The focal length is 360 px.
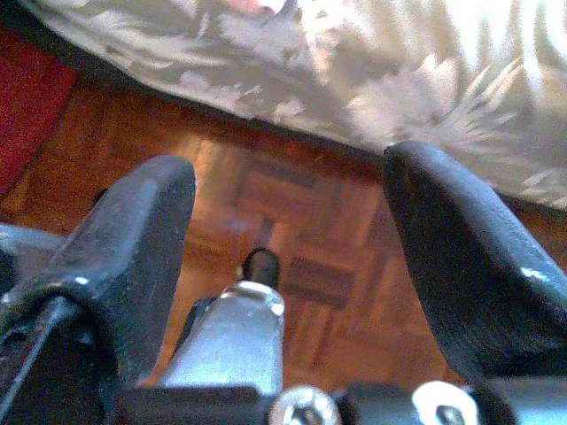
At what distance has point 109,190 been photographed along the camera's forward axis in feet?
0.235

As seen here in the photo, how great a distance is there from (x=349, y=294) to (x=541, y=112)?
0.470 metres

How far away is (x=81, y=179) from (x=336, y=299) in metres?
0.539

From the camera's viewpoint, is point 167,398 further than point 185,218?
No

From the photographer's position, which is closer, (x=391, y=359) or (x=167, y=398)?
(x=167, y=398)

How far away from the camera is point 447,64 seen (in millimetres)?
289

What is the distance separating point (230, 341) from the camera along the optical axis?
0.690 feet

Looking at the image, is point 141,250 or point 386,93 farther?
point 386,93

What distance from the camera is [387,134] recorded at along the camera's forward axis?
1.419 ft

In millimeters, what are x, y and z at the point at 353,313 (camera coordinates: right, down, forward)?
(143, 209, 696)

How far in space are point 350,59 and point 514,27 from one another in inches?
4.82

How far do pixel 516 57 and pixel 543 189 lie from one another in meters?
0.297

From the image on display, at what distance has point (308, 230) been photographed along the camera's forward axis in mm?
683

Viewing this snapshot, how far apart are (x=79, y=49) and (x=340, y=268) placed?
1.810 feet

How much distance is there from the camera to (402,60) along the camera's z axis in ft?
0.973

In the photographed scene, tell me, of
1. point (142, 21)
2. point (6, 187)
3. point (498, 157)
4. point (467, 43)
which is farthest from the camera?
point (6, 187)

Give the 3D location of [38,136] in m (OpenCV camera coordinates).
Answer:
(-0.426, -0.125, 0.616)

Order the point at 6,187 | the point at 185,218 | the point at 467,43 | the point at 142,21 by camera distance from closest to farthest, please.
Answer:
1. the point at 185,218
2. the point at 467,43
3. the point at 142,21
4. the point at 6,187

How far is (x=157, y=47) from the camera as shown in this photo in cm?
38.0

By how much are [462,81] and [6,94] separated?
1.996ft

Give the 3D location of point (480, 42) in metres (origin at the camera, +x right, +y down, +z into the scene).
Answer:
(0.153, -0.127, 0.269)

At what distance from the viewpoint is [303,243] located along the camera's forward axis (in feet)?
2.246

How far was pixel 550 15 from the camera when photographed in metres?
0.253
